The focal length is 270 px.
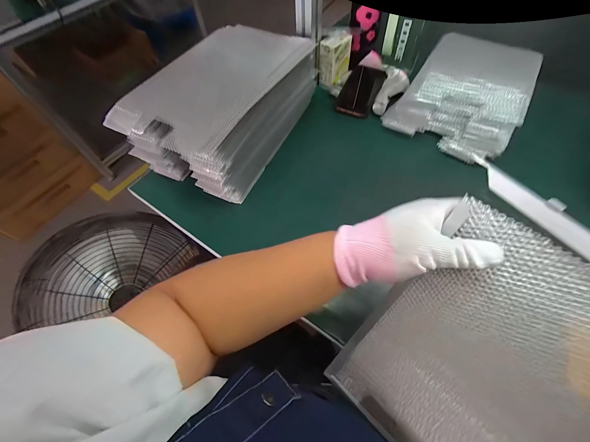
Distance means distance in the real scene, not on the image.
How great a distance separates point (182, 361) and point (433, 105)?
580 mm

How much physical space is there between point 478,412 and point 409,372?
68mm

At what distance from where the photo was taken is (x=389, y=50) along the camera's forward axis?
2.113 feet

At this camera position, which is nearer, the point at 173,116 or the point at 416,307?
the point at 416,307

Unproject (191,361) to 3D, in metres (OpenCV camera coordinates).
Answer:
(-0.103, 0.139, 0.273)

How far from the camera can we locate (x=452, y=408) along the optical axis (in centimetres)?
29.3

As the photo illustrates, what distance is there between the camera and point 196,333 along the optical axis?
0.274 m

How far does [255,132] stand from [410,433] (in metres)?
0.498

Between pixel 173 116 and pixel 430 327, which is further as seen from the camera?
pixel 173 116

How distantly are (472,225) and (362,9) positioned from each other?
1.981ft

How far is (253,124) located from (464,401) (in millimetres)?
475

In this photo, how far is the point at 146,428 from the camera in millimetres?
166

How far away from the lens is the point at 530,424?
248mm

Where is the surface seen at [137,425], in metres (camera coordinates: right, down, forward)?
(-0.093, 0.120, 0.161)

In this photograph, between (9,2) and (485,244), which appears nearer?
(485,244)

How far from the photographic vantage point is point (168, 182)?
58.1 centimetres

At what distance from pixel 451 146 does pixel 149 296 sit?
0.570 m

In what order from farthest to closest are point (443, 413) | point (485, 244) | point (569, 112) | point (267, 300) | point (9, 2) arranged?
point (9, 2), point (569, 112), point (443, 413), point (267, 300), point (485, 244)

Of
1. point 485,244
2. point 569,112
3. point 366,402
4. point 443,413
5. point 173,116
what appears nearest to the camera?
point 485,244

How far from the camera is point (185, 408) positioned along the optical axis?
0.673 feet

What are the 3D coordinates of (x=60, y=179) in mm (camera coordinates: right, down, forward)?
(-1123, -198, 1310)

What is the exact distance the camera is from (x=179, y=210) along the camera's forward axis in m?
0.630

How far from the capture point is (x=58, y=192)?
4.457ft
